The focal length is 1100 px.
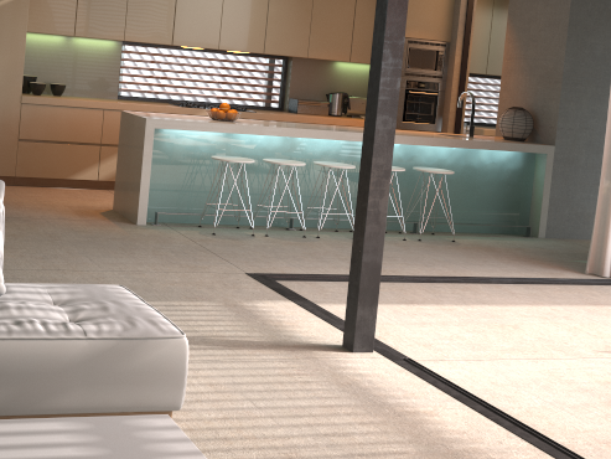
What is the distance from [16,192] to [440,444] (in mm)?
6653

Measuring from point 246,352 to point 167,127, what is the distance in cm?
388

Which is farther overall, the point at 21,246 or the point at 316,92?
the point at 316,92

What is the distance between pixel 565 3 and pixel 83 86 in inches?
195

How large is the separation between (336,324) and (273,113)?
18.7 feet

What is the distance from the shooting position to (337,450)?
437 cm

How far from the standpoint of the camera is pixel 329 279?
7745 millimetres

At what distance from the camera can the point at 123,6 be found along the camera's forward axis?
11.0 m

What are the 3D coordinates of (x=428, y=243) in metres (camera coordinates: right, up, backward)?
(1.07, -0.12, -9.79)

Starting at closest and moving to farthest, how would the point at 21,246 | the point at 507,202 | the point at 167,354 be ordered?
1. the point at 167,354
2. the point at 21,246
3. the point at 507,202

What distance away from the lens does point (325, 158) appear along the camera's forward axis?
995 centimetres

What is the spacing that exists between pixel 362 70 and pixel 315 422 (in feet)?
27.9

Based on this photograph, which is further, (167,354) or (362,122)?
(362,122)

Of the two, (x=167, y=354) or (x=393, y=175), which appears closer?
(x=167, y=354)

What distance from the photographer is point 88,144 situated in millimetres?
10930

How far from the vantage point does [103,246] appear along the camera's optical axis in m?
8.04

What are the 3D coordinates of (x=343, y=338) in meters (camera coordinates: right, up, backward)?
(0.20, -0.57, -5.94)

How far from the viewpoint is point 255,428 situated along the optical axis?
4.51m

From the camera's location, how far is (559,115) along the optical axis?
35.2 ft

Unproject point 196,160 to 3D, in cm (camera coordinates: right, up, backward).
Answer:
(-94, 59, -943)

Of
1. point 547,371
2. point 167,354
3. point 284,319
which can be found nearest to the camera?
point 167,354

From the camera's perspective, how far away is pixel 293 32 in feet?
38.9

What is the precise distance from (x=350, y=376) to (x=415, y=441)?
0.86 m
